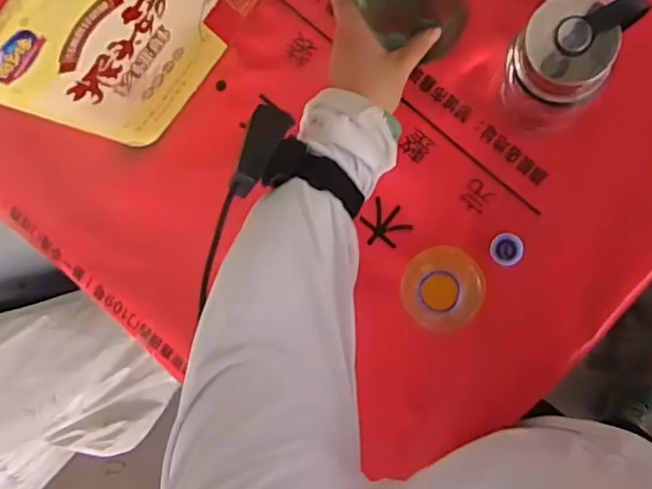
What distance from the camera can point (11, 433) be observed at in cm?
114.5

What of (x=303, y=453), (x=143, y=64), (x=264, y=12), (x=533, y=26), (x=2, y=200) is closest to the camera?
(x=303, y=453)

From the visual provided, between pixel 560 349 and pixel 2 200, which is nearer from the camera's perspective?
pixel 560 349

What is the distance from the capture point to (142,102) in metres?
0.583

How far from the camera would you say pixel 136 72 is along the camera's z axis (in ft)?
1.775

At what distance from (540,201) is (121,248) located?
453 millimetres

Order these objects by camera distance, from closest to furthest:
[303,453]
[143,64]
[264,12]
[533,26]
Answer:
1. [303,453]
2. [533,26]
3. [143,64]
4. [264,12]

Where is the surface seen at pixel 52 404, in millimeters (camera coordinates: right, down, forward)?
(-540, 321, 1222)

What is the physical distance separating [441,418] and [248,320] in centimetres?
27.7

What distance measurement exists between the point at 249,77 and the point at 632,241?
0.427 m

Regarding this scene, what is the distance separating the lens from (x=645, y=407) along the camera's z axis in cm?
123.2

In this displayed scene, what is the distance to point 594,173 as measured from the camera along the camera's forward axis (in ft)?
1.799

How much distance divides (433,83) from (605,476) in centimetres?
40.3

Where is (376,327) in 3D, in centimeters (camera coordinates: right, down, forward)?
(5.3, 8.5, 58.9)

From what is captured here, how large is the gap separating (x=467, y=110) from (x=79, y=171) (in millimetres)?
436

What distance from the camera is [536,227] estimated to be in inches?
22.32

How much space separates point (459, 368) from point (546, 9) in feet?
1.108

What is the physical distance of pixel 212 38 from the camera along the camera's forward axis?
1.990 feet

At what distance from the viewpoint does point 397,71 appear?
50.0 cm

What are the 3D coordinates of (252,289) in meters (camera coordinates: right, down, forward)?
(-0.047, 0.030, 0.390)

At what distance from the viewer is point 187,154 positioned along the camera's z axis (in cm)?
66.1

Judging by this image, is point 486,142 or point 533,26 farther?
point 486,142
